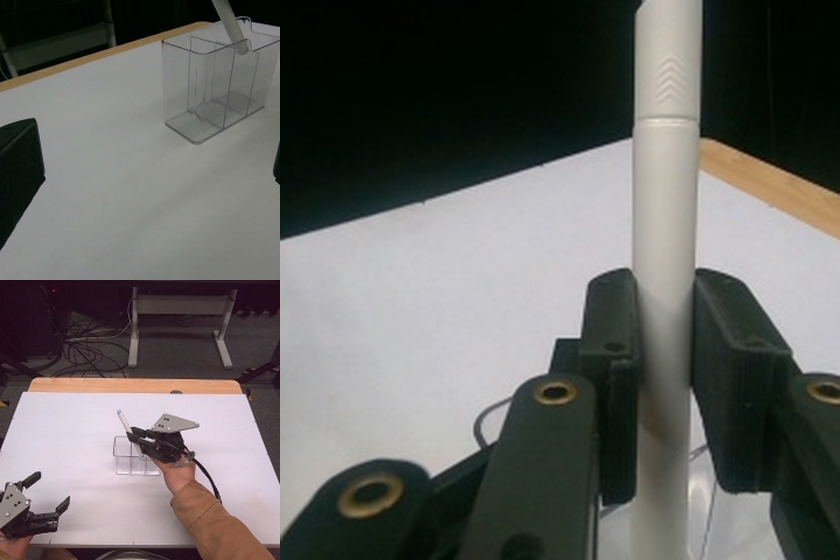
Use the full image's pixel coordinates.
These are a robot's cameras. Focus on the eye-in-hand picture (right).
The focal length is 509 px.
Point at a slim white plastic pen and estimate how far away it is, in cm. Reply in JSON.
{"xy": [663, 234], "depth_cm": 9.1}
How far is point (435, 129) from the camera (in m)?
0.551
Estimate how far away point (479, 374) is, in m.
0.301
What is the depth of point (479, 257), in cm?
40.1
